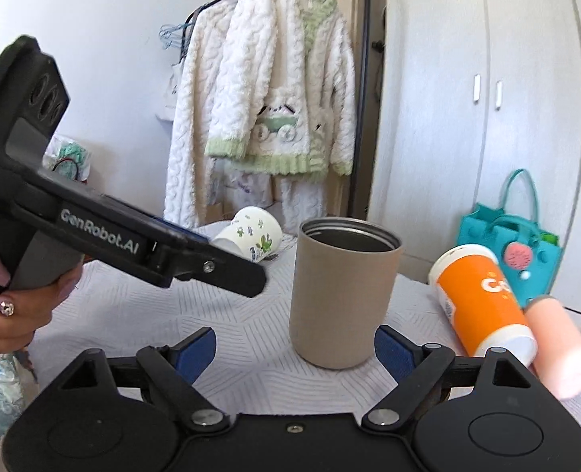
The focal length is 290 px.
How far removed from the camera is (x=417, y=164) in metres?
0.880

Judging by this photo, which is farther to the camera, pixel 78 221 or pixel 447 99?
pixel 447 99

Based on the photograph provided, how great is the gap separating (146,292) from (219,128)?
1.738 feet

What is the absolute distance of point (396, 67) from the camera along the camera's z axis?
2.711 ft

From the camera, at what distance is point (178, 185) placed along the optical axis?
3.026 ft

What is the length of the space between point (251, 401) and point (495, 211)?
2.731ft

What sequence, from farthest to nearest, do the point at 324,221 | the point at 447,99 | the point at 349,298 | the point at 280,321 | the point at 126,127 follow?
the point at 126,127 > the point at 447,99 > the point at 280,321 > the point at 324,221 > the point at 349,298

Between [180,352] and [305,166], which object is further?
[305,166]

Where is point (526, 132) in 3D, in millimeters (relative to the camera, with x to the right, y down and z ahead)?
(700, -333, 648)

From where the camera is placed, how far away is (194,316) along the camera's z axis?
262 millimetres

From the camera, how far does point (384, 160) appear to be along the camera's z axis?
3.071 feet

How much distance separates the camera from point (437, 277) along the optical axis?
0.294 metres

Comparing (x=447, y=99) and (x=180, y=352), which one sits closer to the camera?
(x=180, y=352)

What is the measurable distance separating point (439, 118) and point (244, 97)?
0.587 metres

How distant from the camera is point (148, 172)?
1344 mm

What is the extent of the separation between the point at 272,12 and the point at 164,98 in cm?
85.5

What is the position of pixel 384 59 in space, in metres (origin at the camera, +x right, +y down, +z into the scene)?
(0.308, -0.599, 0.837)

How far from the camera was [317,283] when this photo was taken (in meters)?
0.196

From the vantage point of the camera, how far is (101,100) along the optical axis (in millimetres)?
1034

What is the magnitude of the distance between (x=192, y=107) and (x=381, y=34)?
2.838 ft

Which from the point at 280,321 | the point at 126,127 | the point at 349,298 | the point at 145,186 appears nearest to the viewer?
the point at 349,298

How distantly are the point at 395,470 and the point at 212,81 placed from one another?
3.438ft

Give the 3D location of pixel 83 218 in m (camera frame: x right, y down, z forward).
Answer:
(-0.069, -0.008, 0.082)
